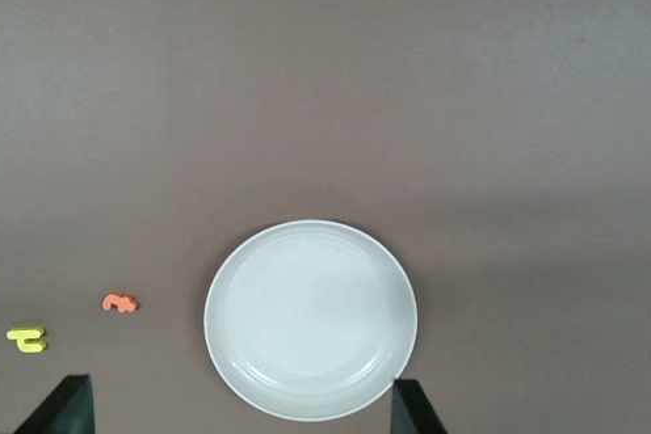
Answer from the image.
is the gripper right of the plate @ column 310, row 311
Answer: no
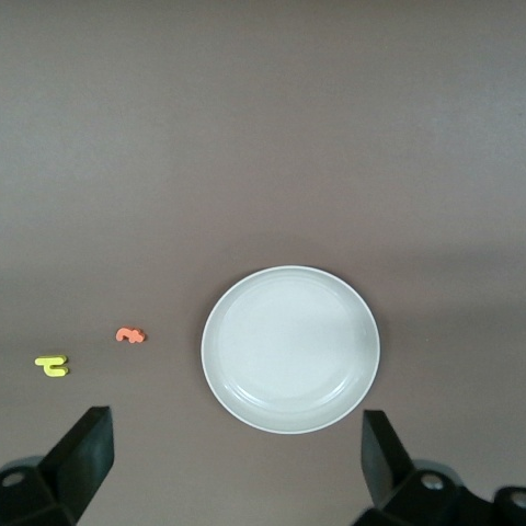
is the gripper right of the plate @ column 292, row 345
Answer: no
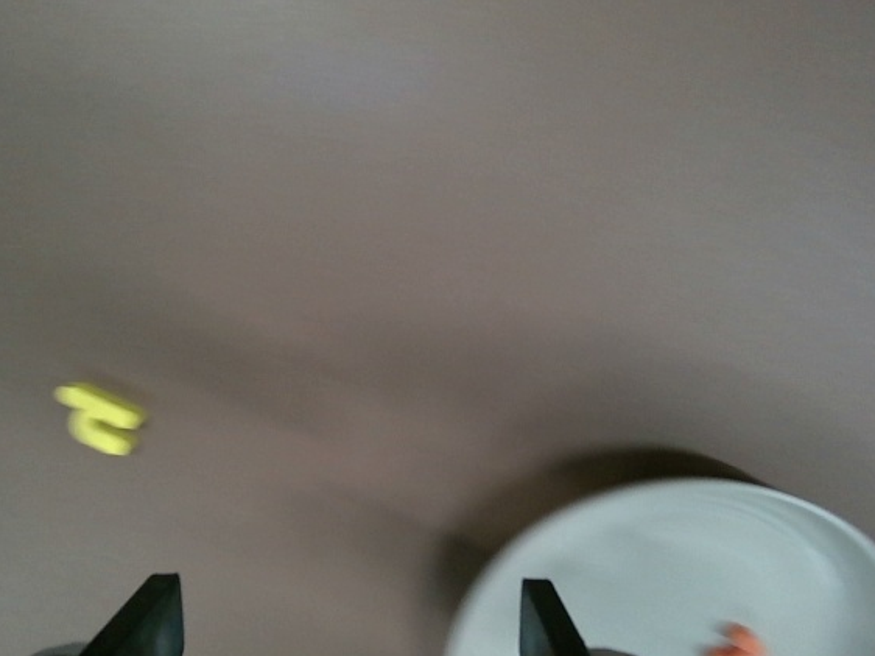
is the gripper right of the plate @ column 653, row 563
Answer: no
